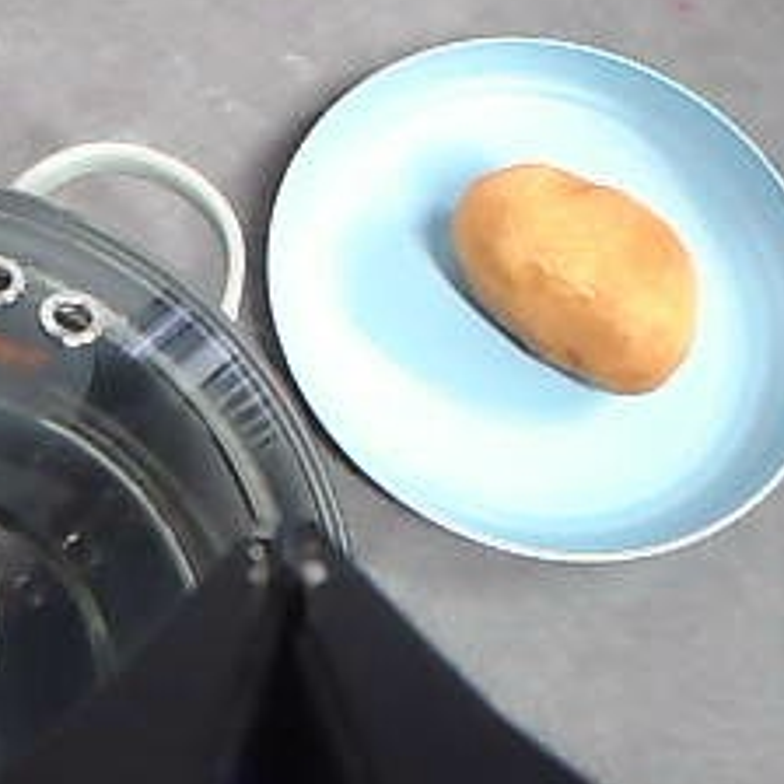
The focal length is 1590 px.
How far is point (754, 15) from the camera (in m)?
0.637
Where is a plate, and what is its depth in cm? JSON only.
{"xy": [533, 463], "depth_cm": 53.9}
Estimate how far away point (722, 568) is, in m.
0.535
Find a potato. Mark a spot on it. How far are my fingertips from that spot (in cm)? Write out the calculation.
Where the fingertips would meet: pixel (284, 574), depth ≈ 13.3 cm
Potato: pixel (575, 267), depth ≈ 51.8 cm
Forward = object depth − fingertip depth = 51.8 − 13.3 = 38.5 cm
Right of the fingertips ≈ 9.5 cm
Down from the fingertips ≈ -2.2 cm
Straight-line distance = √(forward² + right² + down²) = √(38.5² + 9.5² + (-2.2)²) = 39.7 cm
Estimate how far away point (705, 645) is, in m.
0.523
